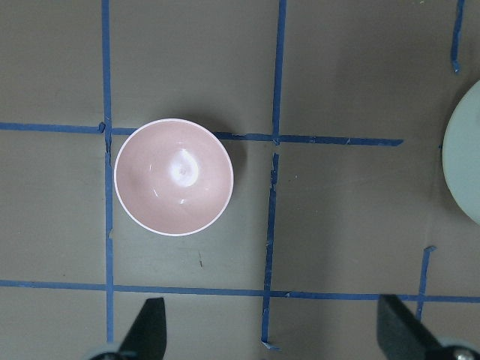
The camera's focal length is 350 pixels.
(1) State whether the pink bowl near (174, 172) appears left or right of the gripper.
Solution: Left for the pink bowl.
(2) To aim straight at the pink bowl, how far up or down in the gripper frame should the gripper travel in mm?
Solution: 35 mm up in the wrist view.
